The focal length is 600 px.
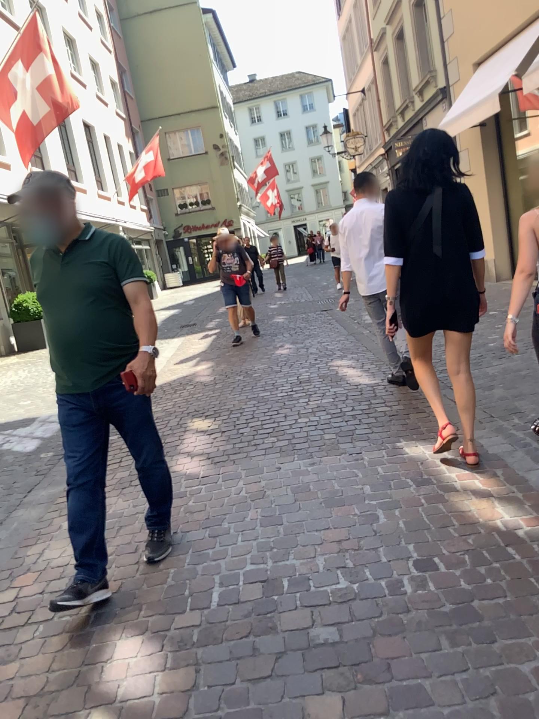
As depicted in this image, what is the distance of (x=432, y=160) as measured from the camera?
2.91 metres

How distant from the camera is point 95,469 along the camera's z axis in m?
2.46

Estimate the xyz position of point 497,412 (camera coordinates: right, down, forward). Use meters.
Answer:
(1.48, 0.36, 3.88)

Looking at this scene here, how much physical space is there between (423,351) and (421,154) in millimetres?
1101

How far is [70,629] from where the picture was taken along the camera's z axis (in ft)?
7.36

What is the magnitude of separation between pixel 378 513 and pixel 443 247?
1328 mm

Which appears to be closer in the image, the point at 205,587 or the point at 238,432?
the point at 205,587

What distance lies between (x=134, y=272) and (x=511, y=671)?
6.27 feet

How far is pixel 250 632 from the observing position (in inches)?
80.3

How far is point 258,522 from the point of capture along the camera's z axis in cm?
284

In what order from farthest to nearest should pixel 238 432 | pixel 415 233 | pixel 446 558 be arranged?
pixel 238 432, pixel 415 233, pixel 446 558

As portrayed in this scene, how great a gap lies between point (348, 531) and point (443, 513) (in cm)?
44

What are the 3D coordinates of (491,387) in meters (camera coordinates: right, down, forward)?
(1.63, 0.22, 4.39)

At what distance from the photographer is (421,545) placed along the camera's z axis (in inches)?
95.5

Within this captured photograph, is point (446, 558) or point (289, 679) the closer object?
point (289, 679)

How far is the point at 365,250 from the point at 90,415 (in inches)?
114

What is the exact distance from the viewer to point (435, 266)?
2979 mm

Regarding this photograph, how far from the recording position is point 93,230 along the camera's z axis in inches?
101

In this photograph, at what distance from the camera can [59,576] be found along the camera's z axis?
2.69 m

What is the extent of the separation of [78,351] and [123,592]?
993 mm

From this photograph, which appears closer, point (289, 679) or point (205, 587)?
point (289, 679)

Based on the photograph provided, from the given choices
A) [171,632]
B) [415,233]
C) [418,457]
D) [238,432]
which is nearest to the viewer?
[171,632]

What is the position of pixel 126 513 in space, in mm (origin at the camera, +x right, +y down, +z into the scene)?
(-741, 804, 3059)
